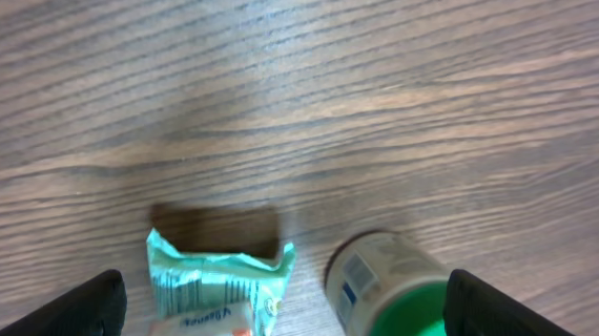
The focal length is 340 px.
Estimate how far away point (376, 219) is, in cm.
21.3
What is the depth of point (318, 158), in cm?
19.8
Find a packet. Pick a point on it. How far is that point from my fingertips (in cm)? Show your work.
Where the fingertips would meet: pixel (276, 289), depth ≈ 9.5 cm
Packet: pixel (202, 281), depth ≈ 17.2 cm
Ahead = object depth - fingertip depth = 17.2 - 9.5 = 7.7 cm
Right of the fingertips ≈ -3.8 cm
Down from the fingertips ≈ 2.3 cm
Total distance = √(ahead² + right² + down²) = √(7.7² + (-3.8)² + 2.3²) = 8.9 cm
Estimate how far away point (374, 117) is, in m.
0.198
